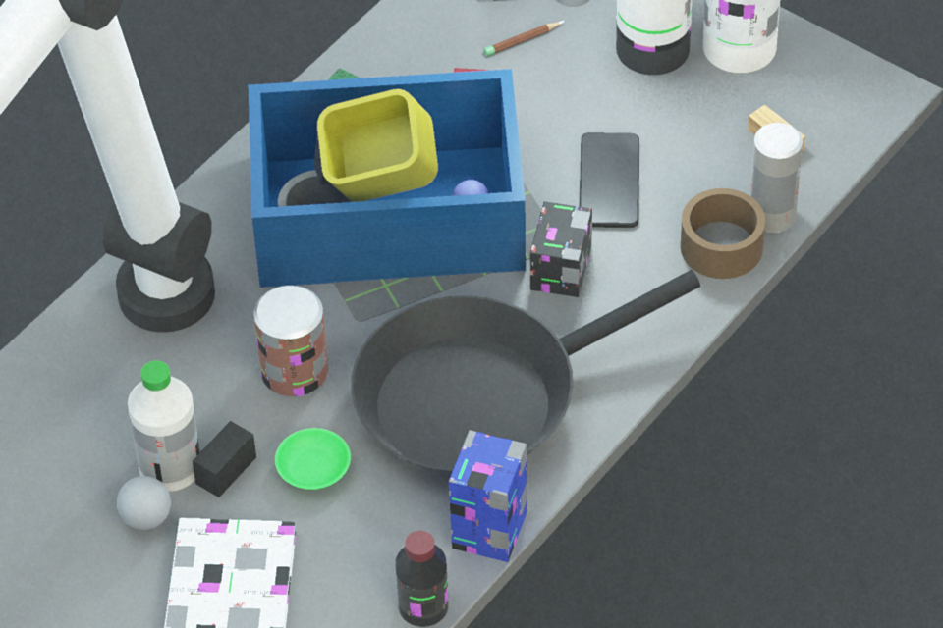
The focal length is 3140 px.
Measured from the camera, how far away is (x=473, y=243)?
349.7 cm

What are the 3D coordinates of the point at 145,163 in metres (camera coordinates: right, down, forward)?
(-0.340, -0.157, 3.279)

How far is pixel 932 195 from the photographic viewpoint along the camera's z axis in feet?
14.544

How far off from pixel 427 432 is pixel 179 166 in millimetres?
1214

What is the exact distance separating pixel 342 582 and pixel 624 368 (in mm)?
412

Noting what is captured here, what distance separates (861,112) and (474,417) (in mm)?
636

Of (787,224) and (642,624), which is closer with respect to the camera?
(787,224)

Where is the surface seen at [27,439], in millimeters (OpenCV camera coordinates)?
(-482, 136, 3403)

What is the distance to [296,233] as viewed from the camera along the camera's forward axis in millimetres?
3463

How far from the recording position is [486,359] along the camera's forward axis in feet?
11.333

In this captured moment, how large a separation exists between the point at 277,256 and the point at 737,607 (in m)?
0.871

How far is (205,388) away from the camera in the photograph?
11.294 feet

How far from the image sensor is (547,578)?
13.238ft

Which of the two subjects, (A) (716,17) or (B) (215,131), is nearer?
(A) (716,17)

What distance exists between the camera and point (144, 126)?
324.0cm

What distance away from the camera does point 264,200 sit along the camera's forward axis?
137.18 inches

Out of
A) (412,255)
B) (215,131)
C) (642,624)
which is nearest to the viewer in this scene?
(412,255)
